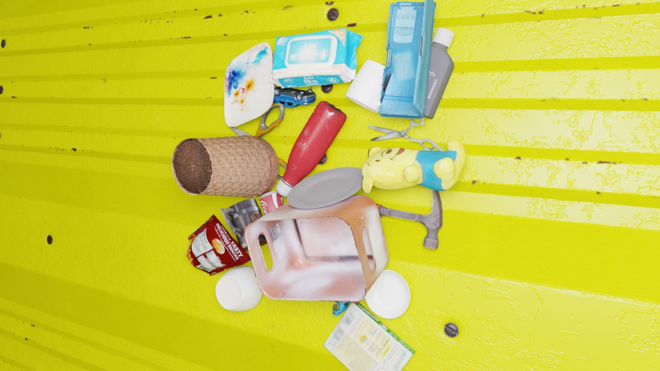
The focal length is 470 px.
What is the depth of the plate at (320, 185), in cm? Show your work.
Opposite edges: (287, 201), (362, 176)
True size across the line of sight: about 17.0 cm
Apparent size = sqrt((362 - 287)^2 + (201 - 176)^2) = 79 px
Distance from the camera = focal length * true size / apparent size = 470 * 17.0 / 79 = 101.1 cm
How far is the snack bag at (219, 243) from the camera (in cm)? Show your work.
Opposite edges: (209, 217), (247, 262)
True size across the line of sight: about 14.4 cm
Apparent size = sqrt((247 - 209)^2 + (262 - 217)^2) = 59 px
Distance from the camera = focal length * true size / apparent size = 470 * 14.4 / 59 = 114.7 cm
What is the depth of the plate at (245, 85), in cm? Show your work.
Opposite edges: (248, 49), (248, 121)
True size across the line of sight: about 17.8 cm
Apparent size = 121 - 49 = 72 px
Distance from the camera = focal length * true size / apparent size = 470 * 17.8 / 72 = 116.2 cm
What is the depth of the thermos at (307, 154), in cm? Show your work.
Opposite edges: (334, 107), (282, 196)
True size across the line of sight: about 23.6 cm
Apparent size = sqrt((334 - 282)^2 + (196 - 107)^2) = 103 px
Distance from the camera = focal length * true size / apparent size = 470 * 23.6 / 103 = 107.7 cm
